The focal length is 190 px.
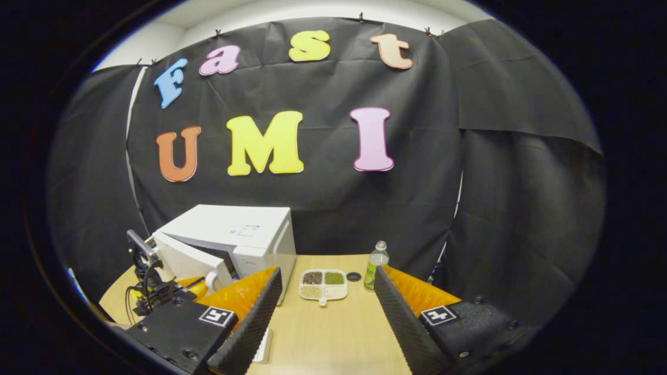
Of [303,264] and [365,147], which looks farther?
[365,147]

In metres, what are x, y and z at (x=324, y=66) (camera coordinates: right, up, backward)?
(-0.030, 0.625, -0.683)

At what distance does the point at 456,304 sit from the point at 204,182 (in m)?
0.976

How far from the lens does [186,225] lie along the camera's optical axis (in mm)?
463

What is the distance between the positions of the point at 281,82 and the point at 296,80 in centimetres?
6.6

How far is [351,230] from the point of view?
2.715 ft

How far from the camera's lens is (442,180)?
2.547 feet

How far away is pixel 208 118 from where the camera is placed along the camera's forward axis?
0.684 m

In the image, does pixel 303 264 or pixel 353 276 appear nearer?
pixel 353 276

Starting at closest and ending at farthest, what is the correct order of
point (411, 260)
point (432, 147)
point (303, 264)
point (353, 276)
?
point (353, 276), point (303, 264), point (432, 147), point (411, 260)

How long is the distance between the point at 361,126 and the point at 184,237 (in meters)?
0.793

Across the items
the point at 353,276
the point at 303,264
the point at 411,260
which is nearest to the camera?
the point at 353,276

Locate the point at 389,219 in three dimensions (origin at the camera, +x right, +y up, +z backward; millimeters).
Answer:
(257, -161, -819)

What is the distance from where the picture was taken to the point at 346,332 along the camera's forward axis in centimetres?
33.9

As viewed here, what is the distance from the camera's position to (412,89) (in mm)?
690

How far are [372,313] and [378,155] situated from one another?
0.659 m

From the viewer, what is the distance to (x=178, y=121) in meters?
0.649

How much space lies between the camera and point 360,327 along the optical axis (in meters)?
0.356

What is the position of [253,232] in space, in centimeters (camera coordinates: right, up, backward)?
(-21.5, -13.7, -45.8)

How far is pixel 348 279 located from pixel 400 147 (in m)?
0.626

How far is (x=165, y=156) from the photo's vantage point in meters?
0.676

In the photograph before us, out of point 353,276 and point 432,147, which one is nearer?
point 353,276

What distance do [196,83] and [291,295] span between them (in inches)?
45.66
